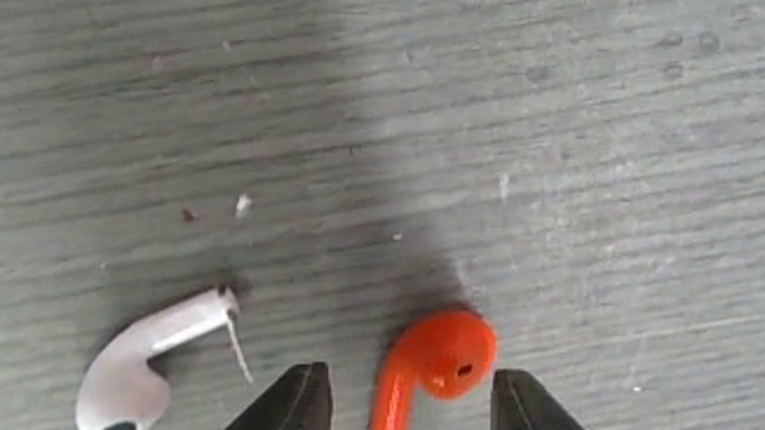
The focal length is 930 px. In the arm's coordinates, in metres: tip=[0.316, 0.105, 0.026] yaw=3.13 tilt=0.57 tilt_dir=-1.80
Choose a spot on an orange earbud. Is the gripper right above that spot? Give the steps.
Orange earbud: at (447, 351)
Spot straight below the gripper: (399, 357)
Offset right in the image ≈ 0.008 m
Offset up in the image ≈ 0.001 m
Image right, in the arm's axes = (cos(yaw), sin(yaw)) = (cos(3.13), sin(3.13)) = (-1.000, 0.012)
Image up, in the arm's axes = (-sin(yaw), cos(yaw)) = (-0.012, -1.000)
Move = offset right × image right + offset up × image up = 0.008 × (-1.000, 0.012) + 0.001 × (-0.012, -1.000) = (-0.008, -0.001) m
Goal = tip + move = (0.316, 0.105) + (-0.008, -0.001) = (0.308, 0.104) m
Length of the move = √((-0.008)² + (-0.001)²) = 0.008 m
Lined up (within 0.02 m)? 0.008 < 0.02, so yes
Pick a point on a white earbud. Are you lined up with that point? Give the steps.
White earbud: at (123, 395)
Spot straight below the gripper: (399, 357)
Offset right in the image ≈ -0.046 m
Offset up in the image ≈ -0.001 m
Image right, in the arm's axes = (cos(yaw), sin(yaw)) = (cos(3.13), sin(3.13)) = (-1.000, 0.012)
Image up, in the arm's axes = (-sin(yaw), cos(yaw)) = (-0.012, -1.000)
Move = offset right × image right + offset up × image up = -0.046 × (-1.000, 0.012) + (-0.001) × (-0.012, -1.000) = (0.046, 0.000) m
Goal = tip + move = (0.316, 0.105) + (0.046, 0.000) = (0.362, 0.105) m
Length of the move = √(0.046² + 0.000²) = 0.046 m
Lined up (within 0.02 m)? 0.046 ≥ 0.02, so no
